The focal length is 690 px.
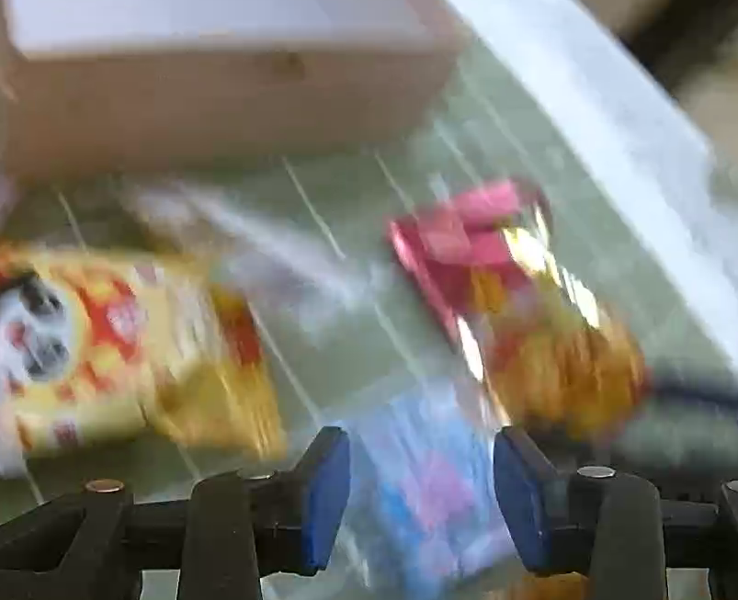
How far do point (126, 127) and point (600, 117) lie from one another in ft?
1.049

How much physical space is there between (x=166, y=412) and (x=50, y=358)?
3.7 centimetres

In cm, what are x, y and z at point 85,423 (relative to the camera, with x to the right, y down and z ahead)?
(-7.7, 3.4, 17.4)

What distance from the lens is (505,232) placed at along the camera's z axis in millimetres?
306

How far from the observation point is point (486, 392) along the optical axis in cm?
26.6

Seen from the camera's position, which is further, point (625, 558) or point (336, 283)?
point (336, 283)

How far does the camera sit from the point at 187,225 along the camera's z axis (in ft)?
0.807

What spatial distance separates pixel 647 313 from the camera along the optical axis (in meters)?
0.338

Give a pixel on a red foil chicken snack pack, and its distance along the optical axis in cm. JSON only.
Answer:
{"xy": [520, 303], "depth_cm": 28.4}

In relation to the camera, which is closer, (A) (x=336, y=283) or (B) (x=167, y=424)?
(B) (x=167, y=424)

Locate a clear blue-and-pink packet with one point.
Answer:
(428, 487)

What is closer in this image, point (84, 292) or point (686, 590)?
point (84, 292)

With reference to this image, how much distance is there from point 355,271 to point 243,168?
0.201 feet

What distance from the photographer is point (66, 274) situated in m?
0.188

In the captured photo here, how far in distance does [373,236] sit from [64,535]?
0.701ft

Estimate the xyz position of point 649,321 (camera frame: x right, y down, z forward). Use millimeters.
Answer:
(144, 12, 335)

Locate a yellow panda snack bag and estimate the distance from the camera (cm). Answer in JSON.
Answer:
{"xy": [115, 350], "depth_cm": 18.4}

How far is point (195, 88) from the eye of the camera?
8.59 inches

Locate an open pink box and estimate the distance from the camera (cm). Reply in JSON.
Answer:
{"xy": [199, 101], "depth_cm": 22.5}

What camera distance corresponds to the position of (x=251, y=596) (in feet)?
0.232

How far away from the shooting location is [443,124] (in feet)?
1.126
